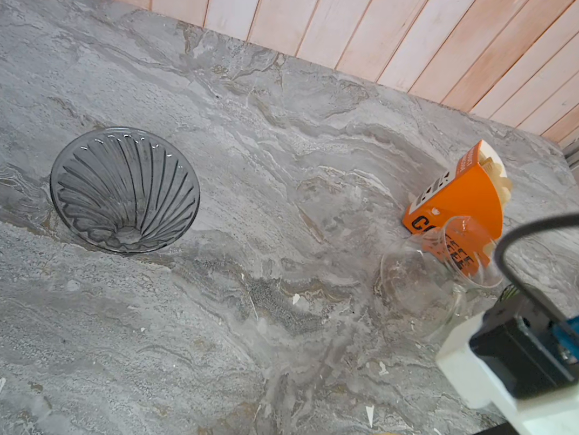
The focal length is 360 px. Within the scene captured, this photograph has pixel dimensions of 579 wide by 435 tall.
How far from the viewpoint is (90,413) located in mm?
262

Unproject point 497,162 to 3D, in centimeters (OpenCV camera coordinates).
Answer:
(24.8, -5.8, 47.1)

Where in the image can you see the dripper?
[124,189]

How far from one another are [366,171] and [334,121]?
8.5 centimetres

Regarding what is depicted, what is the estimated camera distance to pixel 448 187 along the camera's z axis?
0.455 meters

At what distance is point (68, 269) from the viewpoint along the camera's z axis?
0.309 metres

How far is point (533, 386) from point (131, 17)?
0.556 meters

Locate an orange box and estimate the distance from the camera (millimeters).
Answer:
(456, 197), 454 millimeters

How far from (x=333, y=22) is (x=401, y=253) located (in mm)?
325

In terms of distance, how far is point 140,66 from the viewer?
18.09 inches

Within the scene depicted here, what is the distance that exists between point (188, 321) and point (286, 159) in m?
0.240

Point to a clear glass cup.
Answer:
(425,290)

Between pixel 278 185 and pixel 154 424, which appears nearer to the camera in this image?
pixel 154 424

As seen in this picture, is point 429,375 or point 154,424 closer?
point 154,424

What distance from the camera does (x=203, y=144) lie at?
1.444ft

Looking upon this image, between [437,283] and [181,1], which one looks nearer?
[437,283]

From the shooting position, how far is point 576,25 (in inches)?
24.42

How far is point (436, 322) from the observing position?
1.476 feet

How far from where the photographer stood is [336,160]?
1.705ft

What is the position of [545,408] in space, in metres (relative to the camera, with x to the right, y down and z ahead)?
(0.100, 0.070, 0.143)
